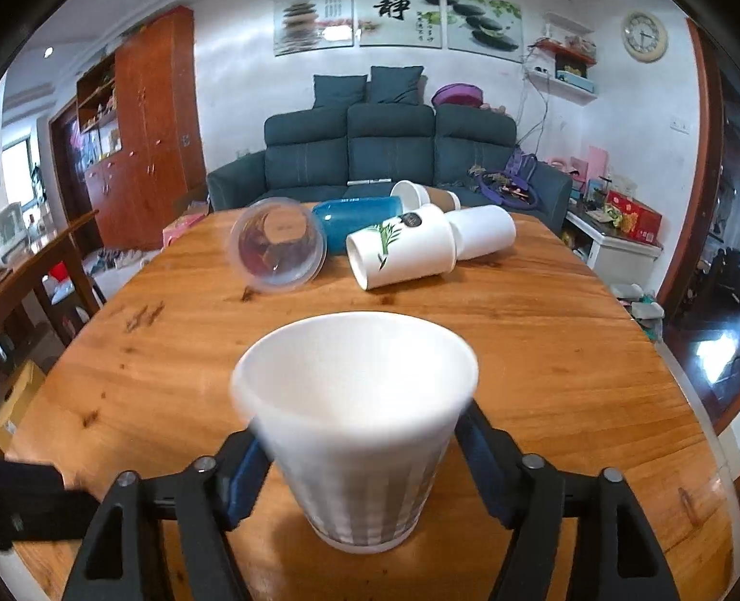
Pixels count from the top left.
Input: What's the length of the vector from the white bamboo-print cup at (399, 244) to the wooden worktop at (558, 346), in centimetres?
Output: approx 15.7 centimetres
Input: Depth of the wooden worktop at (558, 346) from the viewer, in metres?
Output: Its depth is about 0.206 metres.
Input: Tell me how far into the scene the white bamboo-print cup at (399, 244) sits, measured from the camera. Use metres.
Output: Depth: 0.244 metres.
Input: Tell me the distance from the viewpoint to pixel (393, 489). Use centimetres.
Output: Estimated at 7.5 centimetres.
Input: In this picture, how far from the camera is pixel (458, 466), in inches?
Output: 5.3 inches, roughly.
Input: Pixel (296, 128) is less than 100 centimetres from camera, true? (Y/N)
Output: N
